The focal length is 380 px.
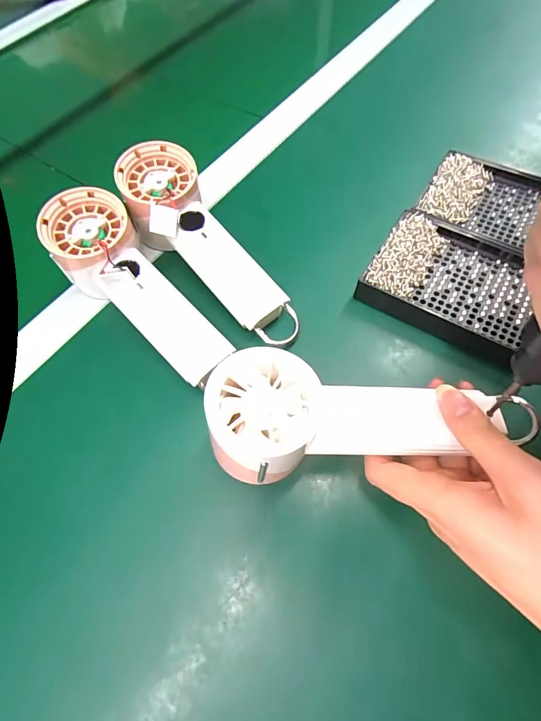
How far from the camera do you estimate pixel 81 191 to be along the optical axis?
0.931 feet

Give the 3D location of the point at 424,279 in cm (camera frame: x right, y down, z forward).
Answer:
(12.0, -6.3, 29.4)

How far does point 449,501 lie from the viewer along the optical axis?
185 mm

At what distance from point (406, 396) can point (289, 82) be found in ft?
2.797

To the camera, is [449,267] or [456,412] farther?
[449,267]

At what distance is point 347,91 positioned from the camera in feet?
1.473

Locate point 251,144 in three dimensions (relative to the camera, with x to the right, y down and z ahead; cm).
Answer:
(-2.1, -23.7, 41.3)

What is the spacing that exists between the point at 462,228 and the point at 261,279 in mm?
172

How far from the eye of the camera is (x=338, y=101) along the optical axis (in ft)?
1.453

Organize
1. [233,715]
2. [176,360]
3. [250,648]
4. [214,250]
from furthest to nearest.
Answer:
[250,648] → [233,715] → [214,250] → [176,360]

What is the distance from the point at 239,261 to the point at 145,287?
0.074 m

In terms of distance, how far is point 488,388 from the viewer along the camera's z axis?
27.3cm

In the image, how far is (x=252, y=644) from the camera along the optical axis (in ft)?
1.478

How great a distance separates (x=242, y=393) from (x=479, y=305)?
0.196m

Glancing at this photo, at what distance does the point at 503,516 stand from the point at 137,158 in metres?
0.344

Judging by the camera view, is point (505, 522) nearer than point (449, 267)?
Yes

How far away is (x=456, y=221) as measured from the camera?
0.316 m

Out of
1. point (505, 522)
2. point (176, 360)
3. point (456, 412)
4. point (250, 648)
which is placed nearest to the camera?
point (505, 522)

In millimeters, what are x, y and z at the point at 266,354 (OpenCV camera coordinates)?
(-3, -3, 214)

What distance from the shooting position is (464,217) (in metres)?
0.319

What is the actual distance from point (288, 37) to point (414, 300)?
2.351 ft

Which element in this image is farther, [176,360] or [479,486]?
[176,360]

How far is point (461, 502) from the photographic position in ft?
0.596
